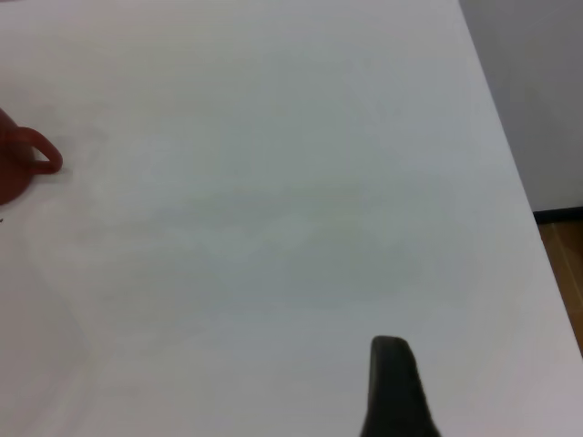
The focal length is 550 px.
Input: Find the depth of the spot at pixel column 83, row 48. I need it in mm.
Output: It's 669 mm away.
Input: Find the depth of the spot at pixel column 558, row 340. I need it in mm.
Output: It's 490 mm away.
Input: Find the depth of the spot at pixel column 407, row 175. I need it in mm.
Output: It's 576 mm away.
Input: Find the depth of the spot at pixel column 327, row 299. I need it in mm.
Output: It's 509 mm away.
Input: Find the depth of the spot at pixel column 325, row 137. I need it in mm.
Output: It's 601 mm away.
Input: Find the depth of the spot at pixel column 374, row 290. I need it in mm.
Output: It's 513 mm away.
